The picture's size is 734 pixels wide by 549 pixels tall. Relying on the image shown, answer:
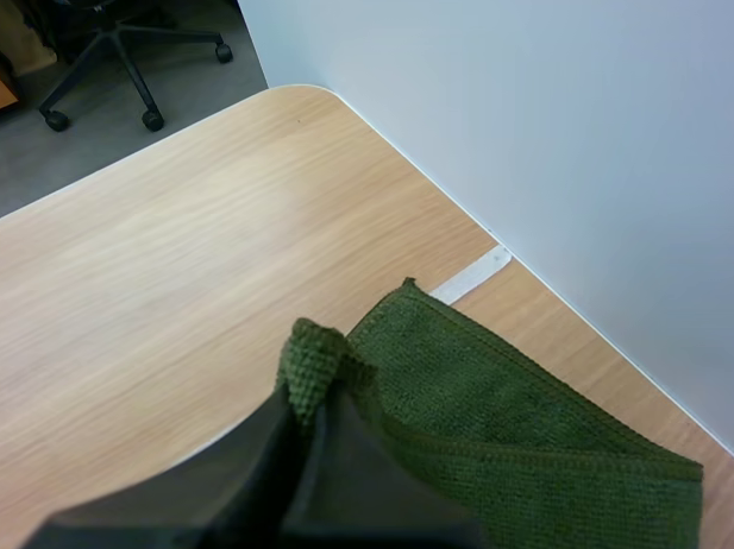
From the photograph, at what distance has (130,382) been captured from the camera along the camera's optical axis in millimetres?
226

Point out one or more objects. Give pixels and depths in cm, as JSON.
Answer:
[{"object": "towel", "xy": [518, 462], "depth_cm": 17.5}]

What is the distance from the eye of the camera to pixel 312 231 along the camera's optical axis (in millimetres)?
264

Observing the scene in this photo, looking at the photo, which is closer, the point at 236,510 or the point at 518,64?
the point at 236,510

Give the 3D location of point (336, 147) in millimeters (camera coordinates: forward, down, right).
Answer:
(299, -82, -20)

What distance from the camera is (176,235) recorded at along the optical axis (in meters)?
0.275

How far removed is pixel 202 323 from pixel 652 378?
0.699 ft

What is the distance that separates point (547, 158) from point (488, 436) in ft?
0.369

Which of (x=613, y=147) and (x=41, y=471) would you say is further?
(x=41, y=471)

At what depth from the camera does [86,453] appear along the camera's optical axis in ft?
0.686

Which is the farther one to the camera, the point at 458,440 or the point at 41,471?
the point at 41,471

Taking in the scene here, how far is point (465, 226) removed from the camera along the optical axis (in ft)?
0.829

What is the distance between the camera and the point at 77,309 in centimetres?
25.4

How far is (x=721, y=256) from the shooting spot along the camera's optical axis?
13.7 centimetres

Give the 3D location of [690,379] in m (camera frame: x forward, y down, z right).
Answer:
(0.177, 0.041, 0.126)

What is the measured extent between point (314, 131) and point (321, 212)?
0.073 m

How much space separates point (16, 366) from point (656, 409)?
1.012 feet

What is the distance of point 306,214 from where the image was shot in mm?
271
